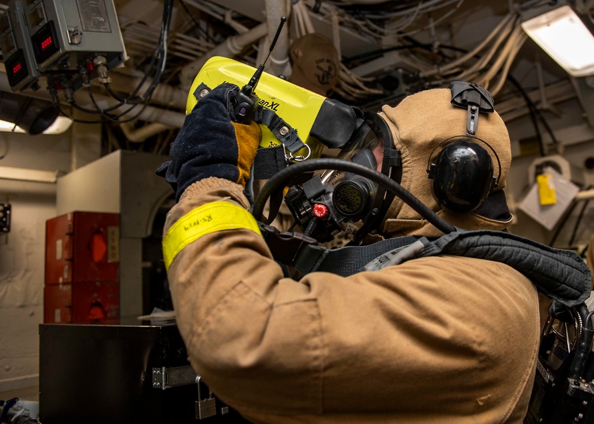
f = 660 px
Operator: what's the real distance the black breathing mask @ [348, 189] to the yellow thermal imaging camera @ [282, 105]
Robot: Approx. 7.8 in
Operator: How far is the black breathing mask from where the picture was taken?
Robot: Approx. 43.1 in
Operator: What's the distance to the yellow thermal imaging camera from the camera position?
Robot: Approx. 45.7 in
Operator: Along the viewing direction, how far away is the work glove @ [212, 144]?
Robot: Approx. 40.4 in
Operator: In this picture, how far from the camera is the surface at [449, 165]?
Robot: Approx. 41.1 in
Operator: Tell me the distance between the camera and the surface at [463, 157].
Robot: Approx. 40.9 in
